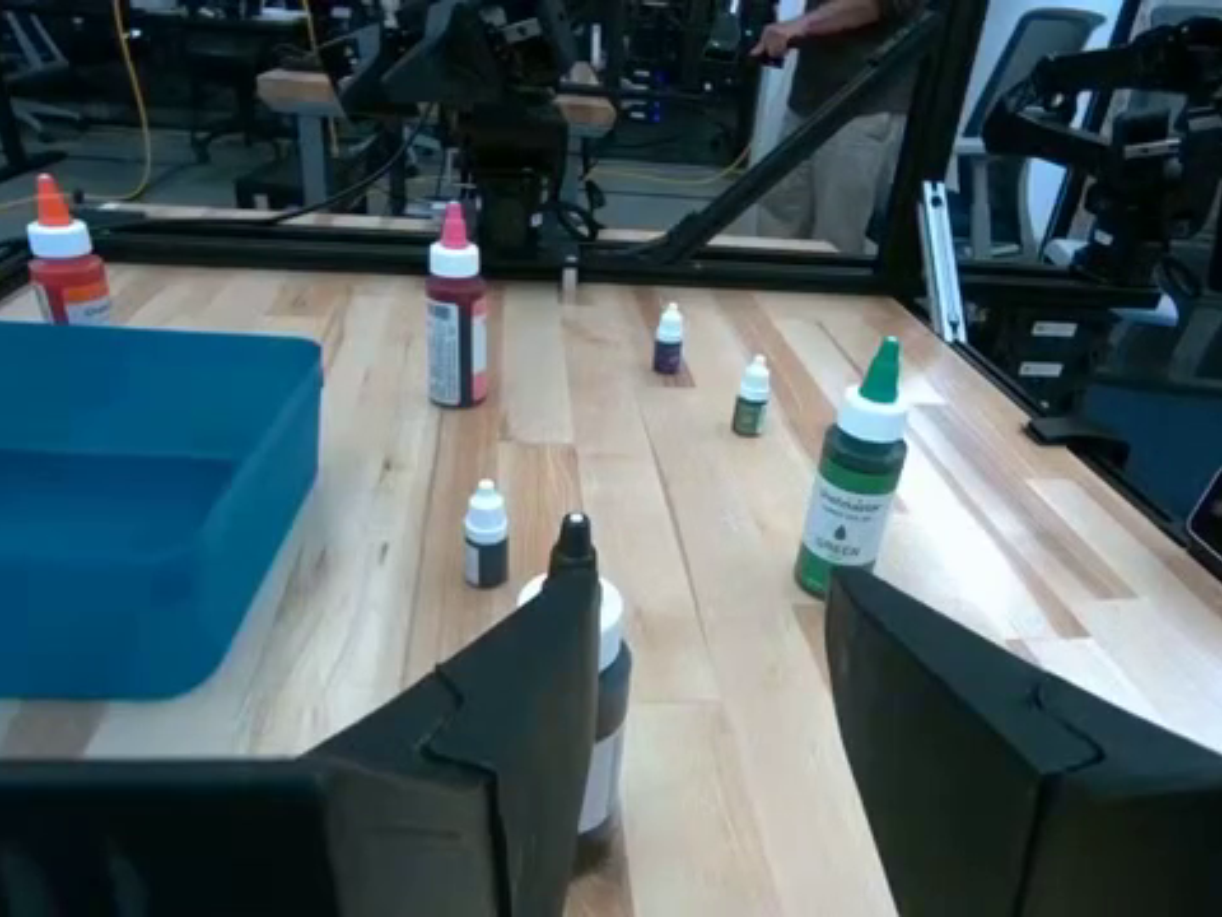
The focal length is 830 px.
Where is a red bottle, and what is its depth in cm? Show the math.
Pixel: (454, 289)
Edges: (453, 202), (458, 406)
Size in pixels = √((458 - 453)² + (406 - 202)²) = 204 px
Physical size ≈ 11.9 cm
Distance from the camera = focal length × physical size / size in pixels = 830 × 11.9 / 204 = 48.4 cm
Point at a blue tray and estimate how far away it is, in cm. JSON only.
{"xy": [70, 467], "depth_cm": 40.8}
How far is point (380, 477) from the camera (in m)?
0.434
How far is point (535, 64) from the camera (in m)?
0.532
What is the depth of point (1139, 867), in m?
0.048
